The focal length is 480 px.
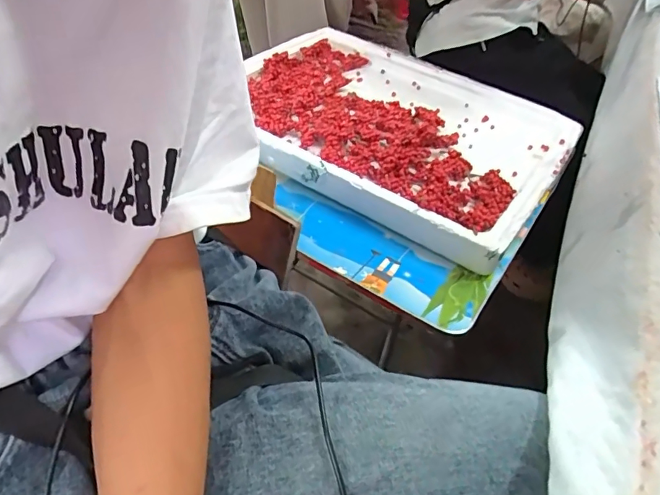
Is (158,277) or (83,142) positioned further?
(158,277)

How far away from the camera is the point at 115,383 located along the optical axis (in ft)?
0.988

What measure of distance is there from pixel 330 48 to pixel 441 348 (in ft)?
2.489

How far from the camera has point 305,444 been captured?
0.321 meters

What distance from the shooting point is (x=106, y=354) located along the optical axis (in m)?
0.309

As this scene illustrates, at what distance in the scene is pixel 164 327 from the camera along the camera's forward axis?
312 millimetres

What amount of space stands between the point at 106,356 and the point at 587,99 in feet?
3.519

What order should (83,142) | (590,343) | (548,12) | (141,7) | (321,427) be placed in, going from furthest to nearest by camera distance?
1. (548,12)
2. (590,343)
3. (321,427)
4. (83,142)
5. (141,7)

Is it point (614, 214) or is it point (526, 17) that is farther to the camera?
point (526, 17)

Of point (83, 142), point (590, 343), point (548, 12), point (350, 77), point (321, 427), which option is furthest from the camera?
point (548, 12)

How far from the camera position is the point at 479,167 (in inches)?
32.85

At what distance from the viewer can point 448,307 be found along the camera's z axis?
0.615 meters

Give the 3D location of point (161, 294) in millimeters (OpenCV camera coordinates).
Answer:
(-111, 31, 317)

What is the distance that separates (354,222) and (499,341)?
76.2 cm

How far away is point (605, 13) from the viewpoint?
4.323 feet

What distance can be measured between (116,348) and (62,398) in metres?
0.057

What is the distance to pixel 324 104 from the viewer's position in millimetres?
890

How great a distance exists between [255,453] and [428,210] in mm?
434

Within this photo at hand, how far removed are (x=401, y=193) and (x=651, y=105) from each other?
13.25 inches

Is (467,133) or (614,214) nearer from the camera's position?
(614,214)

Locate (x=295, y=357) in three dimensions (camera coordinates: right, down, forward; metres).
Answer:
(-0.029, 0.095, 0.416)

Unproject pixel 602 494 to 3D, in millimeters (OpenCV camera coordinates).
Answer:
(145, 131, 258)

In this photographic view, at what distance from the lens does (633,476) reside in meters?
0.254
